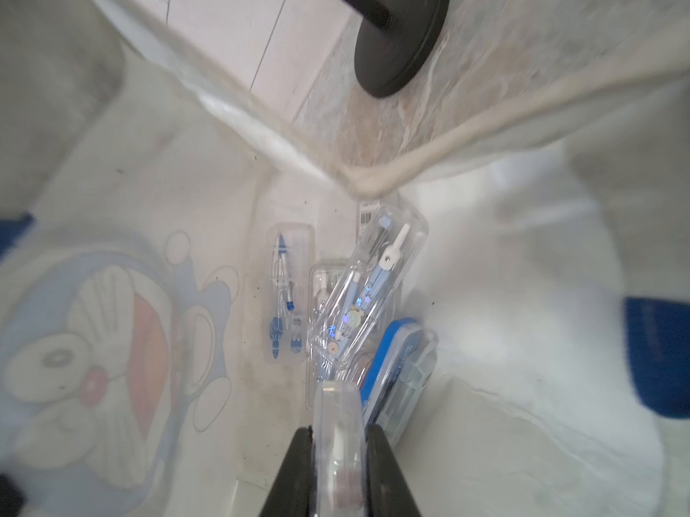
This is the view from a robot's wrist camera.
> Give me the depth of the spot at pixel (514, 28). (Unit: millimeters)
The camera is 219 millimeters from the spot at pixel (514, 28).
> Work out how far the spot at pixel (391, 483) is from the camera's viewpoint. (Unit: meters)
Close to 0.067 meters.
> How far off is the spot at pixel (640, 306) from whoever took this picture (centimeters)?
Roughly 15.3 centimeters.
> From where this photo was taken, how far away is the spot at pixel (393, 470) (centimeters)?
Looks like 7.1 centimeters.
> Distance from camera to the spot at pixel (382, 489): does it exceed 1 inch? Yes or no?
yes
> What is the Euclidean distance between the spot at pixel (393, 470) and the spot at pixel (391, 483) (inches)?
Close to 0.2 inches.
